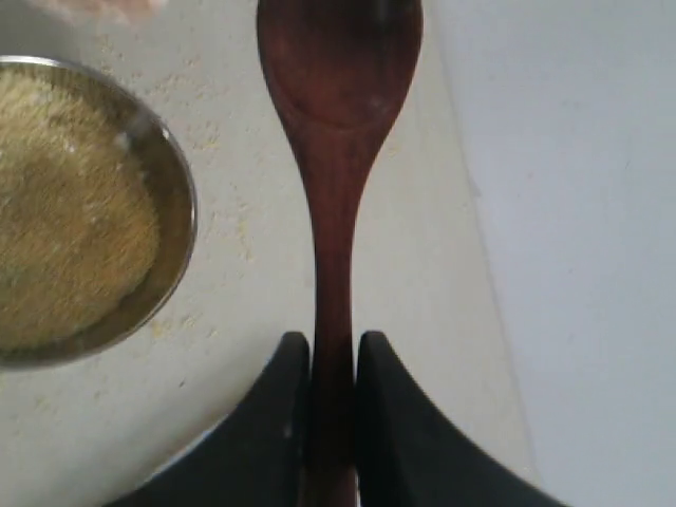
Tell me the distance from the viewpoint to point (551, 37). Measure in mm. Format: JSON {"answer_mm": 426}
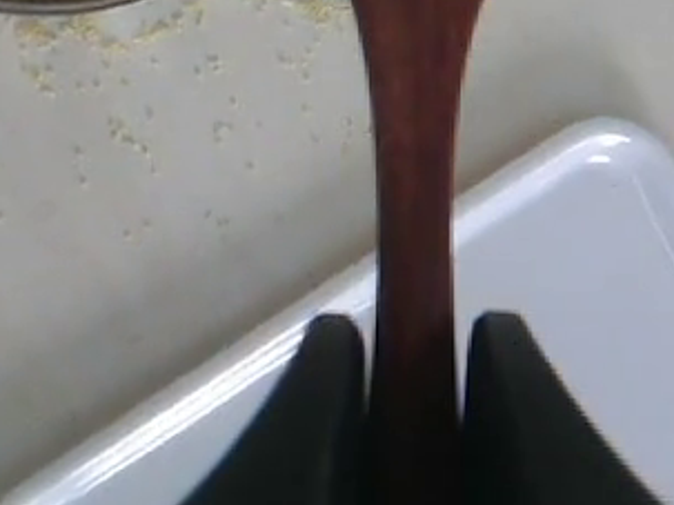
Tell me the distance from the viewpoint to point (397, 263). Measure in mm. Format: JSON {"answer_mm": 104}
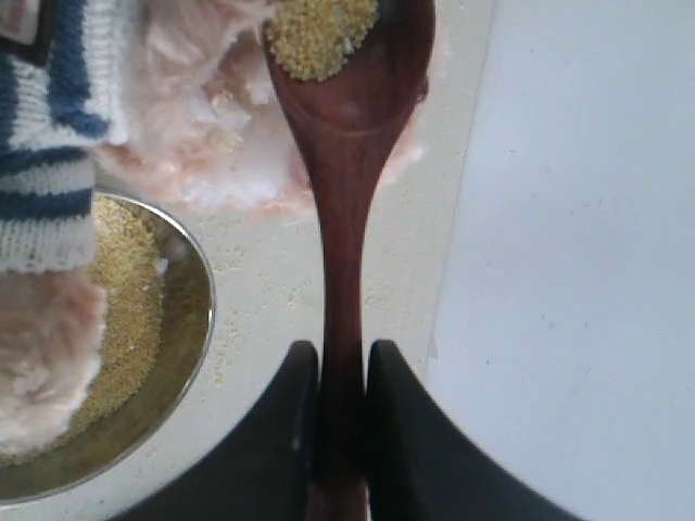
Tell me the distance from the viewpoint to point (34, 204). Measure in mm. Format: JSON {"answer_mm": 127}
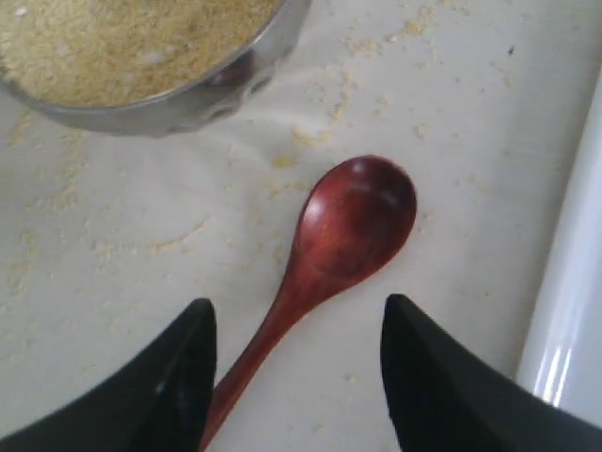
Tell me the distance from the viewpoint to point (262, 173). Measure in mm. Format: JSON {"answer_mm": 208}
